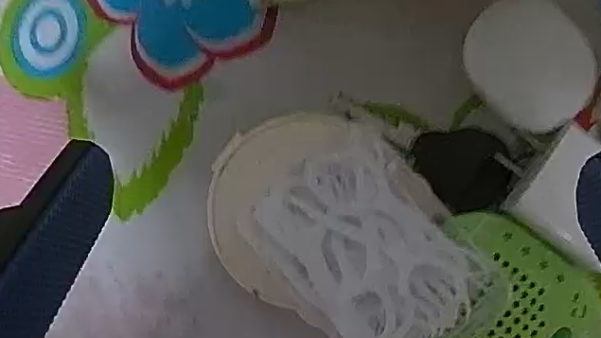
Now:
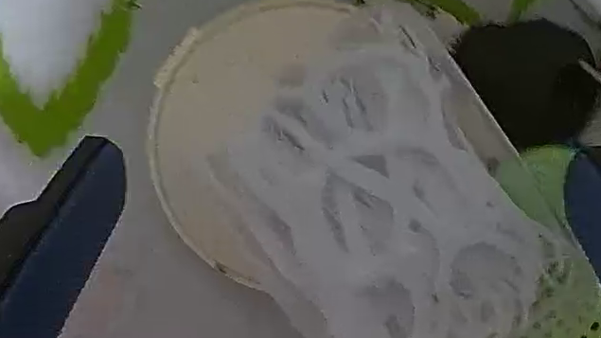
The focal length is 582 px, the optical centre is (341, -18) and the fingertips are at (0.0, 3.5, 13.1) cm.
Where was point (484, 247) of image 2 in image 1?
[427, 266]
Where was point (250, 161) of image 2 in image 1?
[274, 222]
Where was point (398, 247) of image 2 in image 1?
[372, 271]
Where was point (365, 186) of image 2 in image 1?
[349, 234]
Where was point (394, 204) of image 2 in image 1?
[367, 244]
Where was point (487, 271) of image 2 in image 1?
[433, 281]
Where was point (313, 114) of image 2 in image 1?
[311, 192]
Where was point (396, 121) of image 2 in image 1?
[364, 195]
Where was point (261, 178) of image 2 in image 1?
[282, 233]
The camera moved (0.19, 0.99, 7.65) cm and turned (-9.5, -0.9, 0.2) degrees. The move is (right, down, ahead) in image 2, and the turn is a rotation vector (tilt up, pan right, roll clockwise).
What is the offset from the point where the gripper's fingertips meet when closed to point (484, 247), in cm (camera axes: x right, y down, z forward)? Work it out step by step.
Match in image 1: (427, 266)
Lens distortion: too large to triangulate
Depth ≈ 11.3 cm
Right of the camera ≈ 3.1 cm
Down from the camera ≈ 5.7 cm
From the fingertips = (right, down, depth) - fingertips = (3.1, 5.7, 11.3) - (0.0, 3.5, 13.1) = (3.1, 2.2, -1.8) cm
Between the fingers? maybe
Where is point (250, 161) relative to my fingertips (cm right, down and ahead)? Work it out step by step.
Match in image 1: (274, 222)
Lens distortion: too large to triangulate
Depth ≈ 13.3 cm
Right of the camera ≈ -2.2 cm
Down from the camera ≈ 4.3 cm
From the fingertips = (right, down, depth) - fingertips = (-2.2, 4.3, 13.3) - (0.0, 3.5, 13.1) = (-2.2, 0.8, 0.2) cm
Between the fingers? maybe
